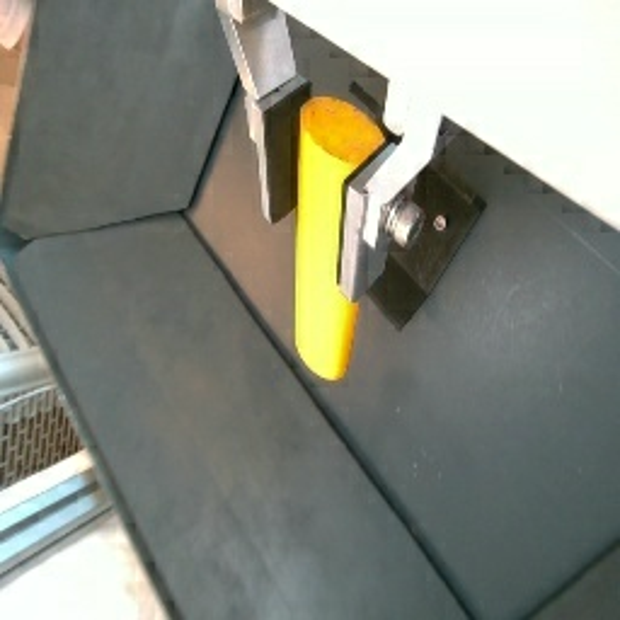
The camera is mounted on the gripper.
Question: Depth of point <432, 279> from the viewer? Use inches.
Answer: 13.6 inches

Question: Point <102, 434> and point <471, 388>: distance? Use inches.
Answer: 14.8 inches

Question: How far is point <59, 219> from me, looking through this camera? Use inches.
Answer: 19.3 inches

